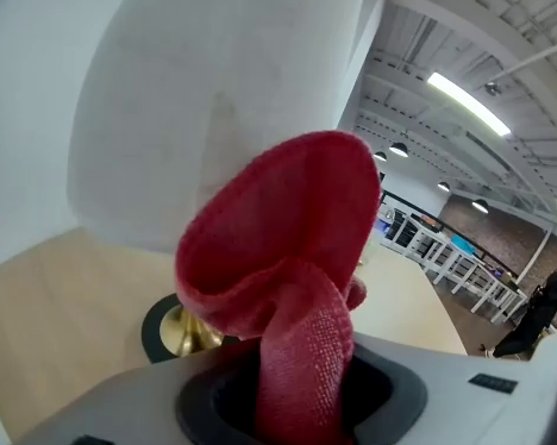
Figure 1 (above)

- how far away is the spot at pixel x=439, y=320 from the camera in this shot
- Roughly 0.37 m.
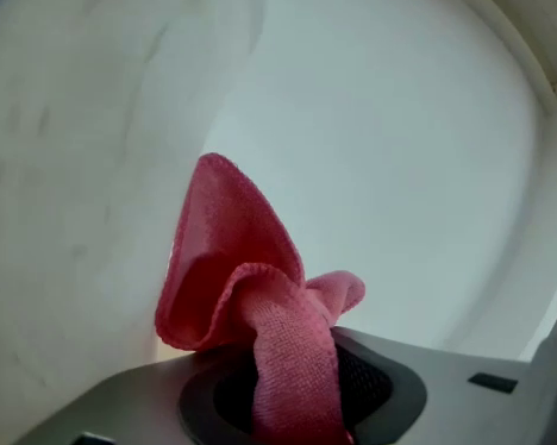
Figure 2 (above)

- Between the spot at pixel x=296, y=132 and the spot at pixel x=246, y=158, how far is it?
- Roughly 0.13 m.
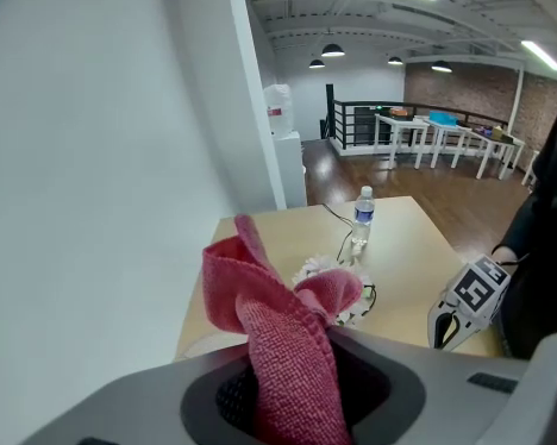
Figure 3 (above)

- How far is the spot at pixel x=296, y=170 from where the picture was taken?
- Roughly 1.85 m.
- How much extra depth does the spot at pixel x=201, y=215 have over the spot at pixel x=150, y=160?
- Roughly 0.27 m.
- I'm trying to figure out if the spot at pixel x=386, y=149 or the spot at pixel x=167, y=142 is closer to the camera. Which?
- The spot at pixel x=167, y=142.
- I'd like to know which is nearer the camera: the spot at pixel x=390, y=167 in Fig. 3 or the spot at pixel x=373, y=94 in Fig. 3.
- The spot at pixel x=390, y=167 in Fig. 3.
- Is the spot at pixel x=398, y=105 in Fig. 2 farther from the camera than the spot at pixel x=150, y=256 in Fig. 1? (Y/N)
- Y.
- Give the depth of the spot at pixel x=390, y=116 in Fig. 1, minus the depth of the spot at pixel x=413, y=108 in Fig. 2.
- 3.51 m.
